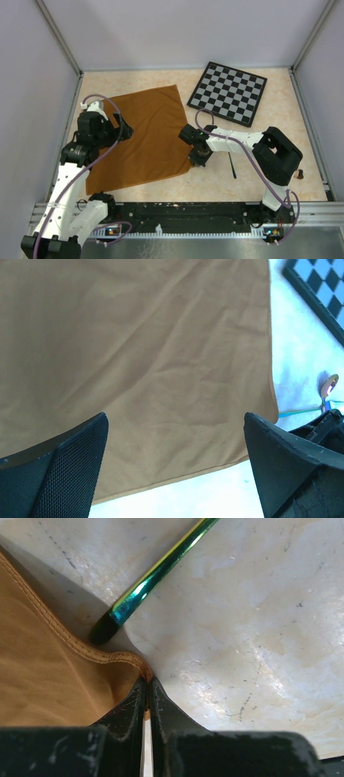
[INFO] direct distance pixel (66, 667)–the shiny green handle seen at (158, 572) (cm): 8.8
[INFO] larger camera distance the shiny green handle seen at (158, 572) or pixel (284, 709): pixel (284, 709)
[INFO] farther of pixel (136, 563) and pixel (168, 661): pixel (168, 661)
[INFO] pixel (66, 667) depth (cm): 14.4
